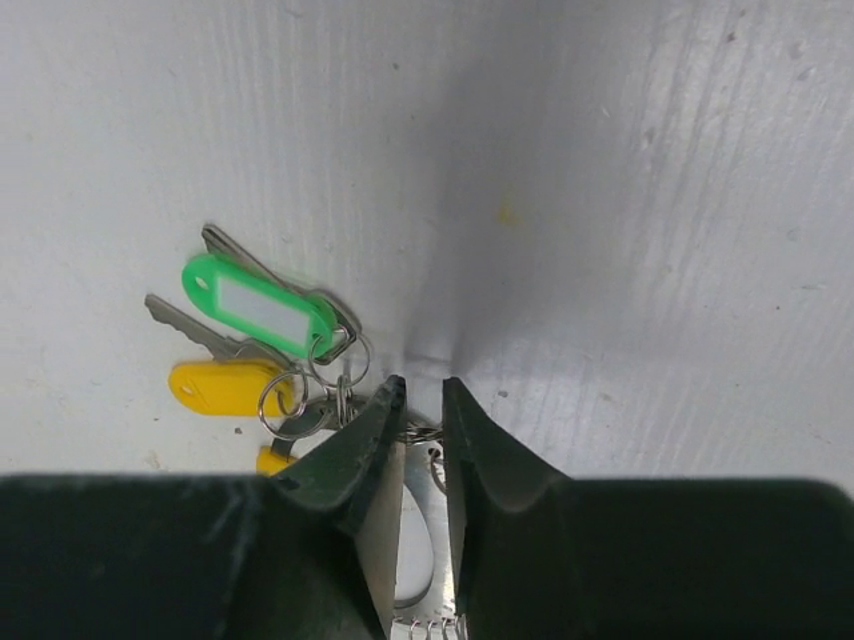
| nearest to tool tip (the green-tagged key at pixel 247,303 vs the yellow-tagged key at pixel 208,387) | green-tagged key |
